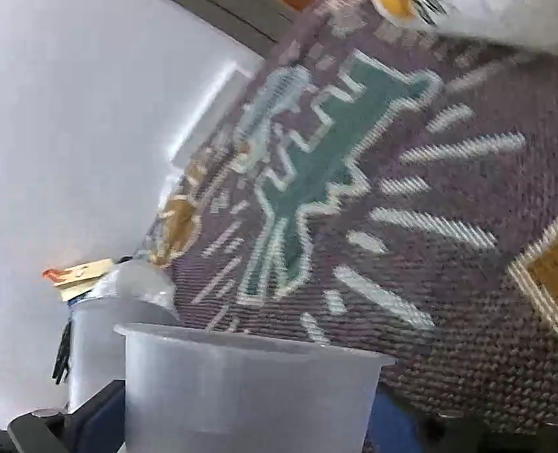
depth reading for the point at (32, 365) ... 2.257 m
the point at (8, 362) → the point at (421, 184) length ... 2.592 m
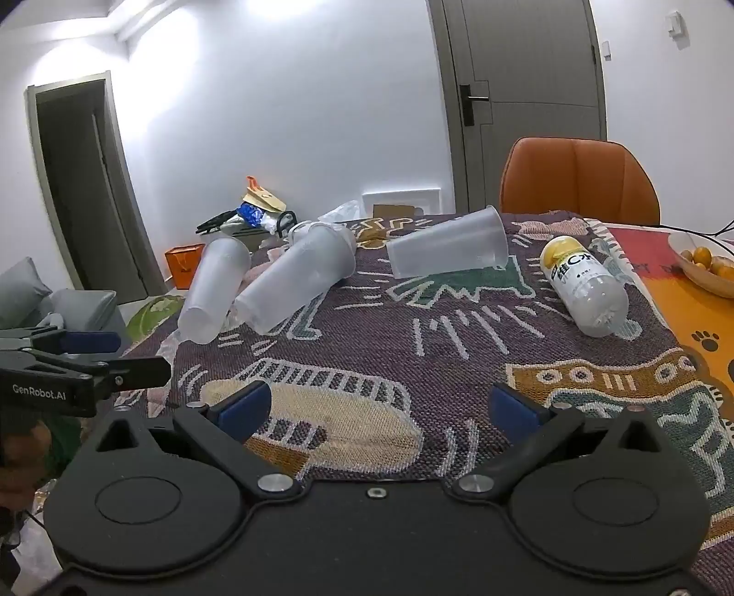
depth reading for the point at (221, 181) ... 2.079 m
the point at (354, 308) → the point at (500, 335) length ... 0.177 m
